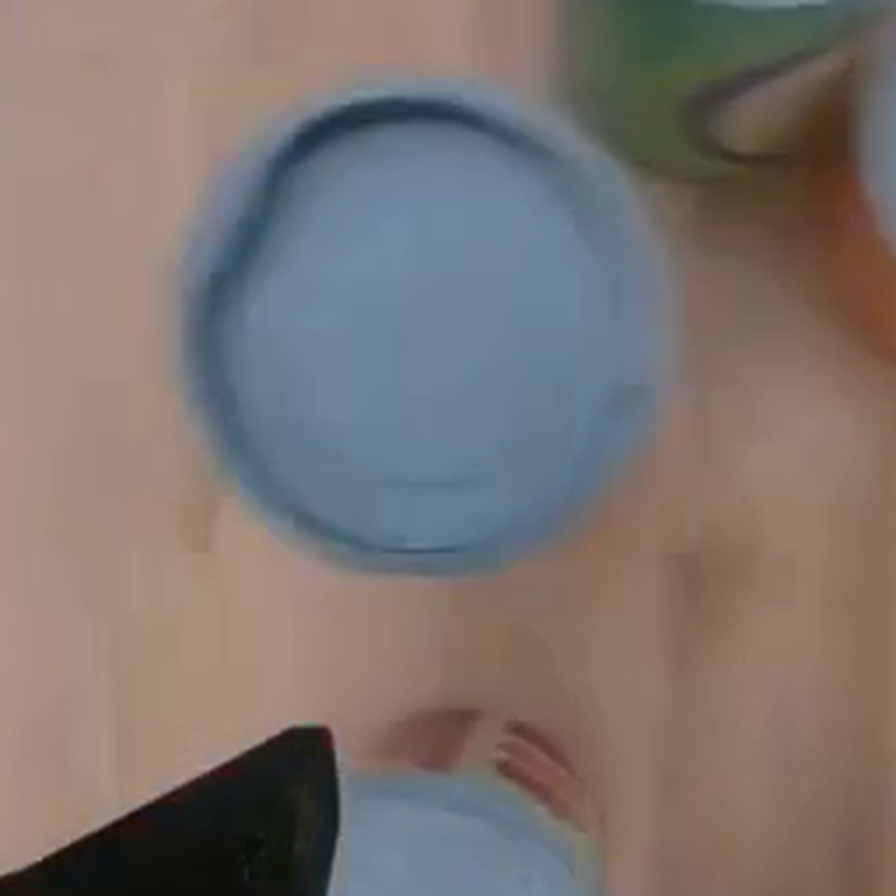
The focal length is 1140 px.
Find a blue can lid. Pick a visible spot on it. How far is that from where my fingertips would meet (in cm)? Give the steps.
Where the fingertips would meet: at (730, 766), depth ≈ 10.9 cm
Blue can lid: at (425, 264), depth ≈ 14.8 cm
Forward = object depth - fingertip depth = 14.8 - 10.9 = 3.9 cm
Right of the fingertips ≈ -3.6 cm
Down from the fingertips ≈ -5.9 cm
Distance = √(forward² + right² + down²) = √(3.9² + (-3.6)² + (-5.9)²) = 7.9 cm
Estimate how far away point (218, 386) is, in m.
0.146
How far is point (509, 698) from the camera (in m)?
0.229
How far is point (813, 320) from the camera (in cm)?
22.6
